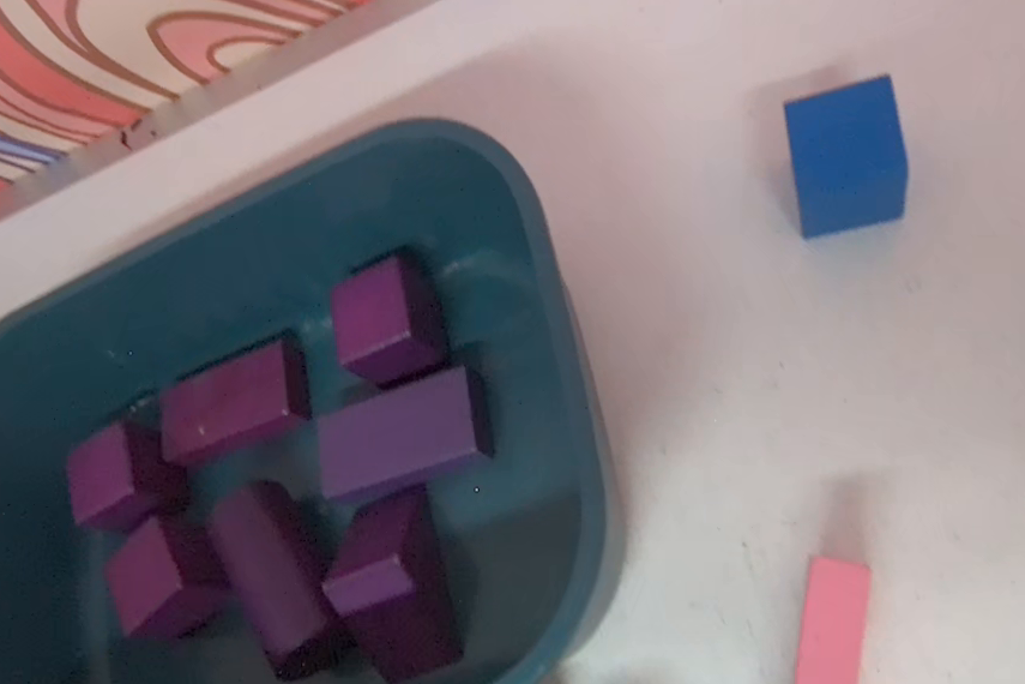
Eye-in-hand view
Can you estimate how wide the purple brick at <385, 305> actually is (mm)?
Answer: Just about 37 millimeters.
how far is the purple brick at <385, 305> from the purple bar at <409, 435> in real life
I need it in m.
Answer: Estimated: 0.042 meters.
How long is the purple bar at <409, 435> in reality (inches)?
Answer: Roughly 2.5 inches at its longest.
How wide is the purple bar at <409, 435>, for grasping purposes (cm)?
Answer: I'd put it at 3.3 centimeters.
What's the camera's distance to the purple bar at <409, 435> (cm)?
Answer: Roughly 27.7 centimeters.
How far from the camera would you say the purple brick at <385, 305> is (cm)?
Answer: Roughly 27.3 centimeters.
